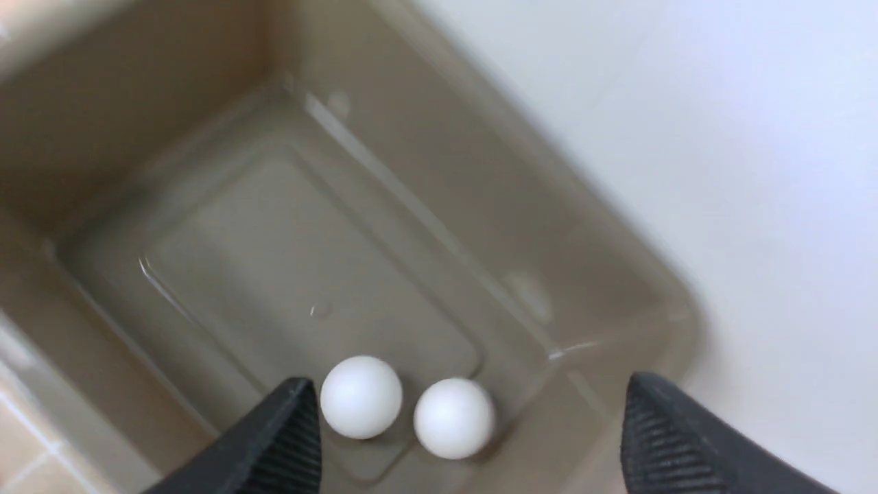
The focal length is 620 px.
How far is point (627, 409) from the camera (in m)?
0.115
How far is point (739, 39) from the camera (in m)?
0.220
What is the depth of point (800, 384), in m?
0.308
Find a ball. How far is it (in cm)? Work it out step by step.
Position in the image: (361, 392)
Opposite edges: (343, 360), (379, 433)
Size in the image = sqrt((379 - 343)**2 + (433 - 360)**2) = 81 px
True size ~ 3.9 cm
Distance = focal length * true size / size in the image = 620 * 3.9 / 81 = 29.9 cm
